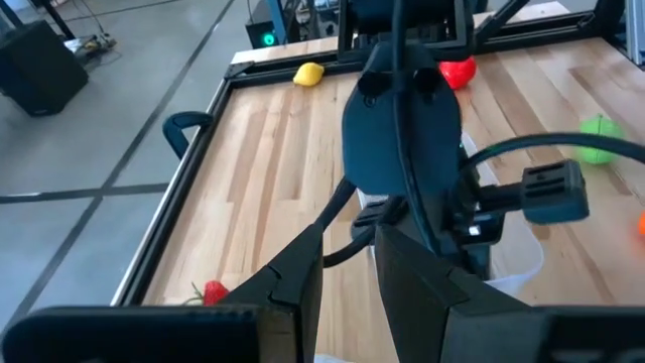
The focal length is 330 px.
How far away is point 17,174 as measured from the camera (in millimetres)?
2472

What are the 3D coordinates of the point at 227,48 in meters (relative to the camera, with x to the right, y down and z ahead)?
(-1.005, -1.396, 3.339)

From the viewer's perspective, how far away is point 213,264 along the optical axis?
42.8 centimetres

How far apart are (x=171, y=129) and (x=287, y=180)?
0.28m

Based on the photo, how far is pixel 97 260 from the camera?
1712 mm

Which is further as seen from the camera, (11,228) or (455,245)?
(11,228)

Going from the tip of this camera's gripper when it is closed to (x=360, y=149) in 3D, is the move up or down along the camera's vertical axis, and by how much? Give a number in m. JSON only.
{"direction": "up", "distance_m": 0.037}

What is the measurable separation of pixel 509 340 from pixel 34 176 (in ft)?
10.56

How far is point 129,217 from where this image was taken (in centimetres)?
189.2

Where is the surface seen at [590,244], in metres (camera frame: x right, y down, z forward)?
(0.286, 0.064, 0.347)

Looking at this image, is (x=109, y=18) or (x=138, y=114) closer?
(x=138, y=114)

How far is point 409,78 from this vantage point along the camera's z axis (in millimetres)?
160

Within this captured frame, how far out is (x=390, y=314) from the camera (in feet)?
0.29

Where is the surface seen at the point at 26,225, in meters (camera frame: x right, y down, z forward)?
(-1.881, 0.256, 2.034)

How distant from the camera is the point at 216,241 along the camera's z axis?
45.4 centimetres

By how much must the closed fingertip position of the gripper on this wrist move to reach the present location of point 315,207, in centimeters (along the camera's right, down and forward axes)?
(-2.3, 1.3, 35.1)

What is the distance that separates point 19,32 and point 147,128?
1614 mm

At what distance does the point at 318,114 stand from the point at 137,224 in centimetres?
165.3

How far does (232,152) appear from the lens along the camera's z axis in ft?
1.92

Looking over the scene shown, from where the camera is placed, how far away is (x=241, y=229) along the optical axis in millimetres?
460

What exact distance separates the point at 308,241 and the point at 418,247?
30 mm

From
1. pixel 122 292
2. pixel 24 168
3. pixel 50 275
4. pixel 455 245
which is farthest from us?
pixel 24 168

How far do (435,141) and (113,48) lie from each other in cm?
502.0

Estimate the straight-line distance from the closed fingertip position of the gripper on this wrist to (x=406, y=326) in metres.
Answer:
0.04

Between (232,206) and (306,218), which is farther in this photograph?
(232,206)

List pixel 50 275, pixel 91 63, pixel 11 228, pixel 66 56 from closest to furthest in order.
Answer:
1. pixel 50 275
2. pixel 11 228
3. pixel 66 56
4. pixel 91 63

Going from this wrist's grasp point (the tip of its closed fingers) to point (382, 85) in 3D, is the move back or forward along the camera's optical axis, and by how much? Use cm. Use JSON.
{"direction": "forward", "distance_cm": 5.1}
